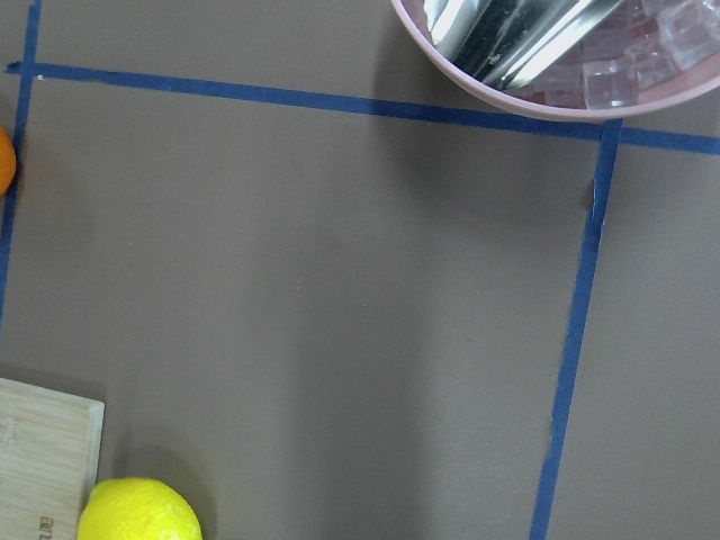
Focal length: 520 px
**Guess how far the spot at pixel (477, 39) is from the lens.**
26.4 centimeters

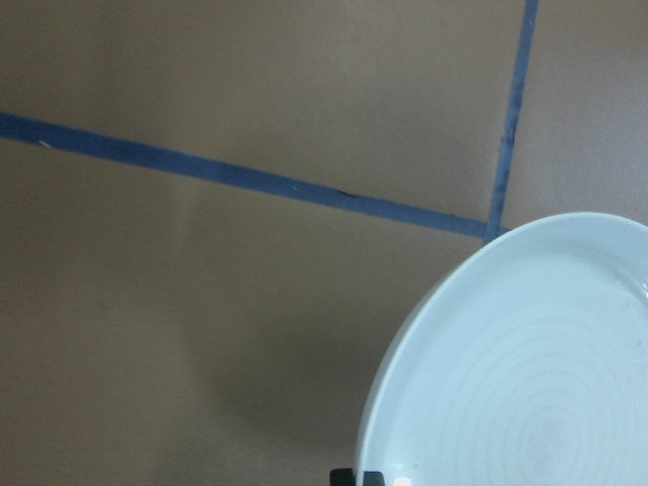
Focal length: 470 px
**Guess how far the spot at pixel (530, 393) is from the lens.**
19.4 centimeters

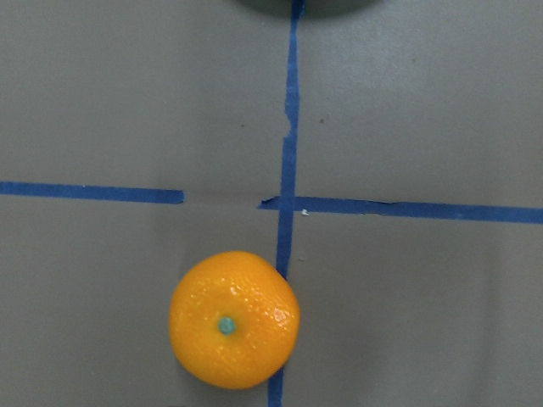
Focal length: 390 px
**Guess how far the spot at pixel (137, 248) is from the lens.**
27.5 centimeters

